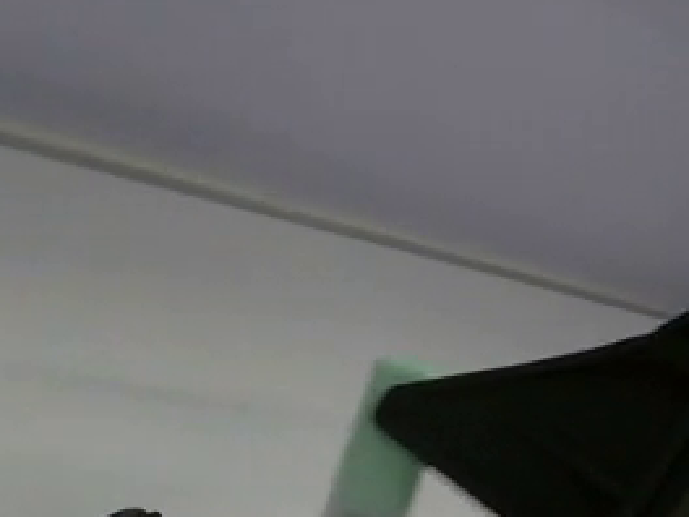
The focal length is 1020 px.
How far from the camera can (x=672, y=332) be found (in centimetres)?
24.5

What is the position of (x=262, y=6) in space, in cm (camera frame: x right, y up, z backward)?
(-4.7, 15.3, -67.5)

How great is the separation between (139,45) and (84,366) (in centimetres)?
23.3

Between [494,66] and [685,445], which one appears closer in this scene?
[685,445]

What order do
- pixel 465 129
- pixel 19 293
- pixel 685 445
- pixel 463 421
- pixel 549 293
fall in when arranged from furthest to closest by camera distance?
1. pixel 549 293
2. pixel 465 129
3. pixel 19 293
4. pixel 463 421
5. pixel 685 445

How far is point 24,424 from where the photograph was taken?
1.575ft

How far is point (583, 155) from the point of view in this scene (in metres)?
0.812

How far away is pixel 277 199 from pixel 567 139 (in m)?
0.227

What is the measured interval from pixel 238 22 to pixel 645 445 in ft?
1.619

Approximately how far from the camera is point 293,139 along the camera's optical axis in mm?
742

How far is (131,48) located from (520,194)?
0.315m

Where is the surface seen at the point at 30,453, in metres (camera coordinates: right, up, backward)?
(-0.137, -0.087, -0.469)

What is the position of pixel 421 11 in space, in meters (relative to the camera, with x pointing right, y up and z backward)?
(0.053, 0.160, -0.702)

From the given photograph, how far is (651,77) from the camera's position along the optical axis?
0.778 metres

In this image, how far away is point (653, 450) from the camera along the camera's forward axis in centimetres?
24.2

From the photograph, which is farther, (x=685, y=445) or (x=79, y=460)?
(x=79, y=460)

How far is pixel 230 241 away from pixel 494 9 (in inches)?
9.31

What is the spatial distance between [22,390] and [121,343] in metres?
0.069

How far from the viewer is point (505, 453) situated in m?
0.260

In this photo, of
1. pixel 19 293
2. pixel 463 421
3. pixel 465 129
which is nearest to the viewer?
pixel 463 421

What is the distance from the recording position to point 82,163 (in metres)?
0.704

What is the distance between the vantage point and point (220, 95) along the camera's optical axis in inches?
27.82

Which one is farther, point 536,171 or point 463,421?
point 536,171
